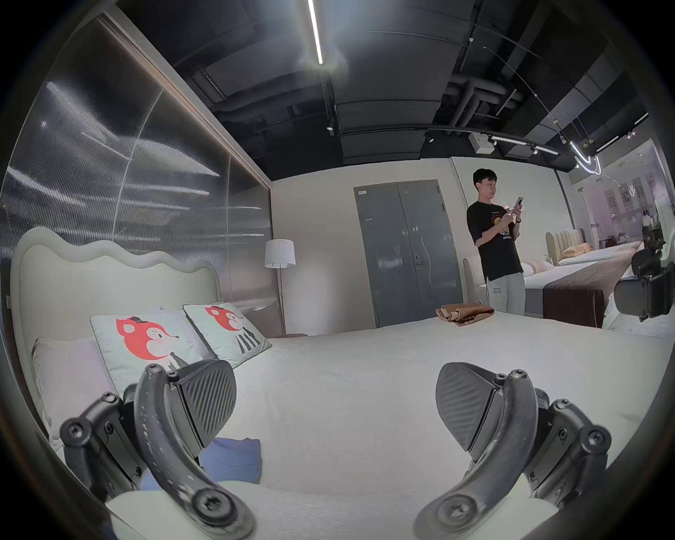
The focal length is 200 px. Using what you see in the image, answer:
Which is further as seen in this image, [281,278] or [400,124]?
[281,278]

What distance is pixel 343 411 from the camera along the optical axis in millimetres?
415

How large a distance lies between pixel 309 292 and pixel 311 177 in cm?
190.3

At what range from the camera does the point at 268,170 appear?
322.5cm

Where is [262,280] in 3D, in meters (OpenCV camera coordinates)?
(-0.978, 0.134, 2.481)

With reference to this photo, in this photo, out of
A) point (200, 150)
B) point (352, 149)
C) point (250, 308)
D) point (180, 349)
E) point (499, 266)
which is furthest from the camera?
point (352, 149)

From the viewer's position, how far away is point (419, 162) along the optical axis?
2967 mm

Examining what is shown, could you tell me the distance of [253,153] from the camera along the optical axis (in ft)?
10.784

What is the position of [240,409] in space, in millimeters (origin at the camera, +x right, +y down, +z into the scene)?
(-276, 397, 432)

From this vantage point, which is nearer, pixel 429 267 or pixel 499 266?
pixel 499 266

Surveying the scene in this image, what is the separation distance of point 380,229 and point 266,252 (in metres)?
1.691

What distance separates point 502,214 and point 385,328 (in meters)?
1.303

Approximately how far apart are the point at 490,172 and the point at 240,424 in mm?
2072

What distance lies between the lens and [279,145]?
3234 millimetres

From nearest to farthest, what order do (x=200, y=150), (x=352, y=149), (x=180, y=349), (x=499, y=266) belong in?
(x=180, y=349) → (x=499, y=266) → (x=200, y=150) → (x=352, y=149)

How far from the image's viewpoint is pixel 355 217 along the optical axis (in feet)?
9.786

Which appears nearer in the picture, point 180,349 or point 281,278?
point 180,349

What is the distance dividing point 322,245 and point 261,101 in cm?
241.5

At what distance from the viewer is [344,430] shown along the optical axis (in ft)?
1.114

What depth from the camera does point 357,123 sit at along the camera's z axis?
2110mm

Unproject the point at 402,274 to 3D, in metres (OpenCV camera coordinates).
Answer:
(0.948, 0.070, 2.870)

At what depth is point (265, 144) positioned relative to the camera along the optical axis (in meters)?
3.230

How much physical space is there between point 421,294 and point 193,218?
2961mm
